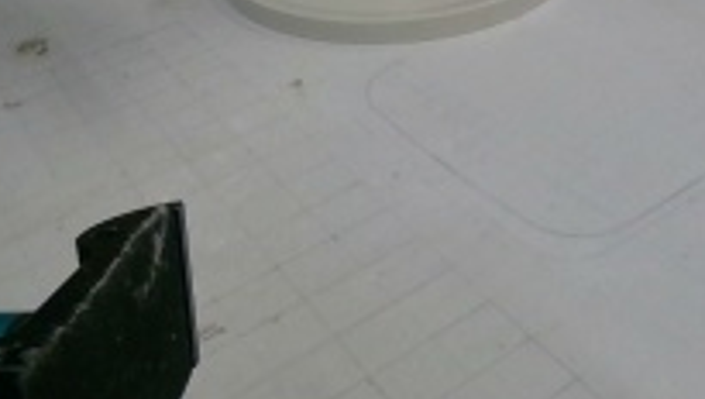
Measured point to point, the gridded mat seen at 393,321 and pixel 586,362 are 61 mm apart.
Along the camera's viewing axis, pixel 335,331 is 240 mm out.
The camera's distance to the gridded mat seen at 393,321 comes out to 240 mm.
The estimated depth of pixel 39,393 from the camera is 64 mm.
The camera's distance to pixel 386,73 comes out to 350 mm.
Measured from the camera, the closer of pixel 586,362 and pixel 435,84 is pixel 586,362.
